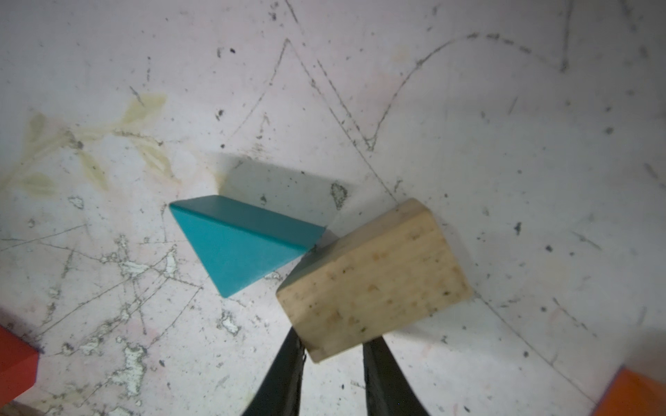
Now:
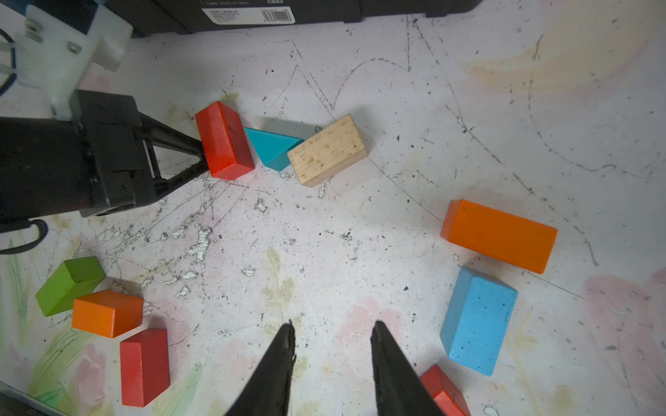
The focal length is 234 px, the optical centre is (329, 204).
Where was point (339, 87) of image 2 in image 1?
[386, 100]
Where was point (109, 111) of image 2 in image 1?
moved
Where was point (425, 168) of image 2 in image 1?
[572, 296]
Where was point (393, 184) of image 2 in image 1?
[495, 320]
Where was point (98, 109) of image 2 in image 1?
moved
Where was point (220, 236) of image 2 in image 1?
[161, 363]
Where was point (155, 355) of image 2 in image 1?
out of view
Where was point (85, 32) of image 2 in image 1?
moved
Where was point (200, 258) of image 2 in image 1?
[133, 390]
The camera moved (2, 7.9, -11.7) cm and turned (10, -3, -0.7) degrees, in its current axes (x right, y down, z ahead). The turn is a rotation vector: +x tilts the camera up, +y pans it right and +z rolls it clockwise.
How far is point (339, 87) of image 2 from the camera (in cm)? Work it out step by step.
Same point in image 1: (386, 100)
Lens distortion: small, but non-square pixels can throw off triangulation
Depth: about 21.7 cm
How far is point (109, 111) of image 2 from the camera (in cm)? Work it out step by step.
Same point in image 1: it moved, so can't triangulate
Depth: about 14.6 cm
